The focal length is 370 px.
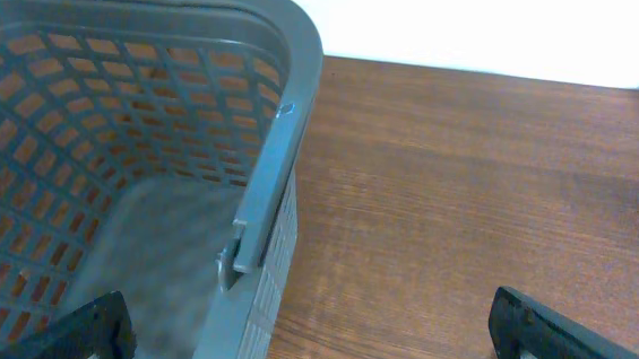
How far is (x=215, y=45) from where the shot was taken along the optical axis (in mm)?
267

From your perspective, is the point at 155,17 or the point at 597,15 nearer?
the point at 155,17

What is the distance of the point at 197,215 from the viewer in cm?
44.6

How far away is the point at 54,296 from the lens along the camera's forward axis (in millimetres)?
388

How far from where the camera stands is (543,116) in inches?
19.88

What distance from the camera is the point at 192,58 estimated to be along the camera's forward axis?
0.988 feet

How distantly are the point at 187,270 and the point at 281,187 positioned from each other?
29.4 cm

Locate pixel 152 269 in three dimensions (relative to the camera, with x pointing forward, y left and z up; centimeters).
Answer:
(41.6, 19.2, -10.3)

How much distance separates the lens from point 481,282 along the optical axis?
0.406 meters

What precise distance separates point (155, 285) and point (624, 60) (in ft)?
2.130

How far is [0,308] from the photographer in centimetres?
33.2

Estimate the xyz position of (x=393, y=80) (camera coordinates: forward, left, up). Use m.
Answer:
(0.557, -0.111, 0.149)

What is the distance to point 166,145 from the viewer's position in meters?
0.410

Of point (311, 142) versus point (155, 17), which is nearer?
point (155, 17)

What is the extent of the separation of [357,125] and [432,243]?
7.56 inches

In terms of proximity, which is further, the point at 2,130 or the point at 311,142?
the point at 311,142

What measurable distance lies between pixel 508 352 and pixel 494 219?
1.278 ft
